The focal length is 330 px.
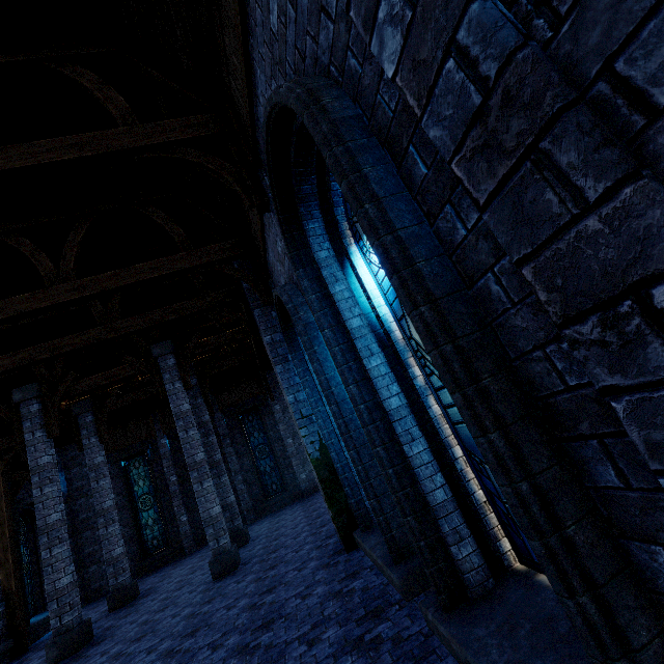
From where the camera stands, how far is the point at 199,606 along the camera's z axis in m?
7.54

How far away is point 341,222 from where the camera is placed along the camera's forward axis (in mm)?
3482

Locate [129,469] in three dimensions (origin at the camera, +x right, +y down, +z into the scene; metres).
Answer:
(-10.41, 7.05, 17.03)

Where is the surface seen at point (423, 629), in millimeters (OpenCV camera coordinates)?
(978, 3165, 3535)

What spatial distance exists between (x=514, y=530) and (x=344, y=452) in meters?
3.36

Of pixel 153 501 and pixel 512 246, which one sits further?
pixel 153 501

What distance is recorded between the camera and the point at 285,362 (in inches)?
311

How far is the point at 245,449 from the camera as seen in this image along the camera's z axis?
1788 cm

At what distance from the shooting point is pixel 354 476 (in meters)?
5.54

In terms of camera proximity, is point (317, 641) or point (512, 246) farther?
point (317, 641)

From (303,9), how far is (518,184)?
6.58 feet

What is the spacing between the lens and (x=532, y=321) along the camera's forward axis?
4.14 ft

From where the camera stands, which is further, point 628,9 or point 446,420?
point 446,420

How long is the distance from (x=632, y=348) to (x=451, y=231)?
2.72ft

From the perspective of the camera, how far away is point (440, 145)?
1.31 m

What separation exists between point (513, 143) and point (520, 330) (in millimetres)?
681

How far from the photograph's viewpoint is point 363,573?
18.0ft

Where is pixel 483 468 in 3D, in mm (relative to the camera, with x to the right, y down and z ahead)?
(1211, 1087, 2645)

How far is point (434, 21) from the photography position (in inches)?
45.0

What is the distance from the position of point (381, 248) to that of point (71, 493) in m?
20.9

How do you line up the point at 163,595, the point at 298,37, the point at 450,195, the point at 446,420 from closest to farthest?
the point at 450,195, the point at 298,37, the point at 446,420, the point at 163,595

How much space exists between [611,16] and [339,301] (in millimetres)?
2596

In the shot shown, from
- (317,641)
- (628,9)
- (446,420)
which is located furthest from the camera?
(317,641)
